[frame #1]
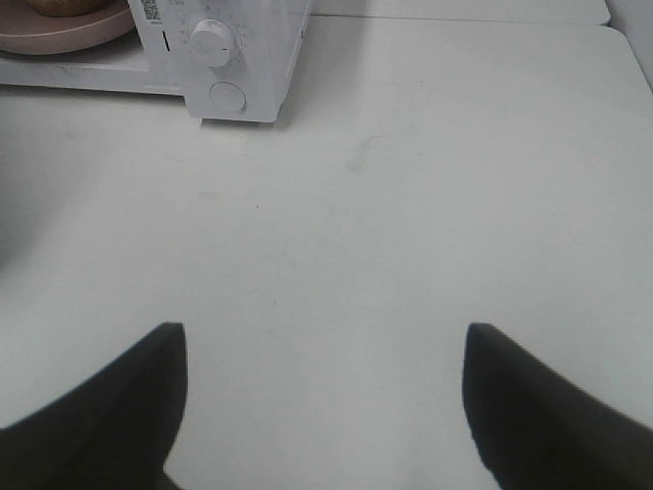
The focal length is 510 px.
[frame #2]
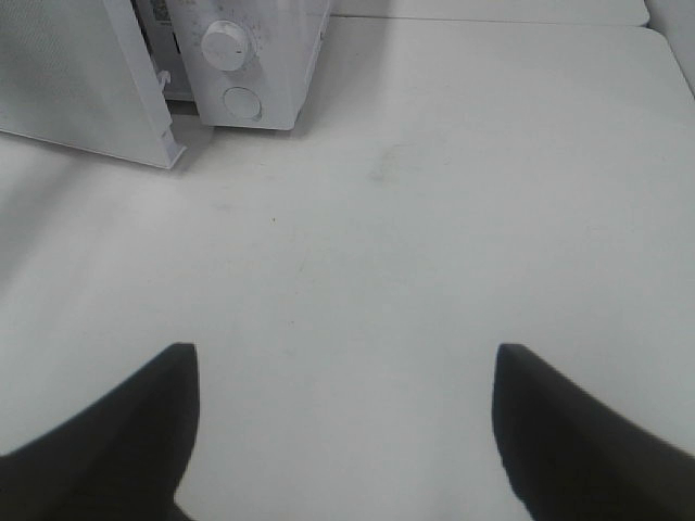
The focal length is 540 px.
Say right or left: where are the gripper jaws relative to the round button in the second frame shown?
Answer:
right
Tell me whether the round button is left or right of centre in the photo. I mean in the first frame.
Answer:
left
